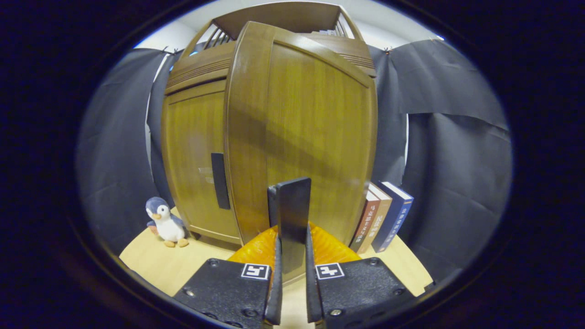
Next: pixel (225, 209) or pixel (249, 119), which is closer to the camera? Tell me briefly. Going with pixel (249, 119).
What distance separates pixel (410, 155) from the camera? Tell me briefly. Close to 79.0 cm.
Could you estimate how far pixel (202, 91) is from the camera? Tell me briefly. It's roughly 25.2 cm from the lens.
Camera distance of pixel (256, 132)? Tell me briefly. Depth: 12.3 cm.
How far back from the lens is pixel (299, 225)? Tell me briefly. Maybe 11.8 cm.
